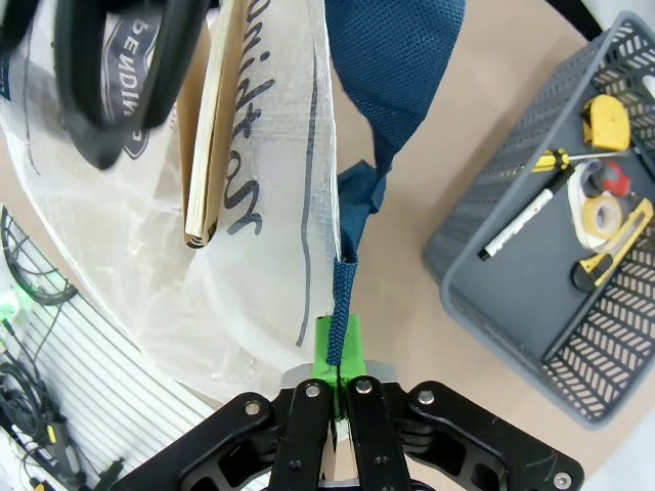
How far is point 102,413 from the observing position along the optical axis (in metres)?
0.56

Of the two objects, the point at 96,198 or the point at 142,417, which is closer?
the point at 96,198

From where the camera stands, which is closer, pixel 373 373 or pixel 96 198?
pixel 373 373

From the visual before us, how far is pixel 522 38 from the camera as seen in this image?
31.1 cm

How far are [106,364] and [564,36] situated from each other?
80.3cm

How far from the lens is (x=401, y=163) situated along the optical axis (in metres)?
0.34

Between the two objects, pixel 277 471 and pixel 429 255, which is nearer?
pixel 277 471

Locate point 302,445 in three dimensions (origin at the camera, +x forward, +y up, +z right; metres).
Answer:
(0.081, -0.045, -0.005)

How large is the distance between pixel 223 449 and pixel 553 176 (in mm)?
364

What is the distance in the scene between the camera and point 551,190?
1.012 feet

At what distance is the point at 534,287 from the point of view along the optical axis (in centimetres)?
32.5

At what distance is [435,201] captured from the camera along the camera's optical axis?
1.116 feet

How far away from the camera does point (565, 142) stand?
30.8 centimetres

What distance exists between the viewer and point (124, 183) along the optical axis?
1.098 ft

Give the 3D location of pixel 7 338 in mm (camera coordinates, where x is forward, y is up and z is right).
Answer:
(509, -152, -588)

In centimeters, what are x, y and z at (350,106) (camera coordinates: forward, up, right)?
(34.6, 14.7, 2.9)

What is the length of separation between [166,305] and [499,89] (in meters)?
0.40

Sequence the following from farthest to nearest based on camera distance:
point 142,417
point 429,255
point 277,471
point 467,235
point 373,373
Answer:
1. point 142,417
2. point 429,255
3. point 467,235
4. point 373,373
5. point 277,471

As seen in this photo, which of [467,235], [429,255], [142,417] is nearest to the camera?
[467,235]

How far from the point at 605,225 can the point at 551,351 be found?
0.14 metres

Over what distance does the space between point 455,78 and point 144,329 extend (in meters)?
0.41

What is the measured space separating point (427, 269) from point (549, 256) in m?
0.13

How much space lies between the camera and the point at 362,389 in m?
0.10
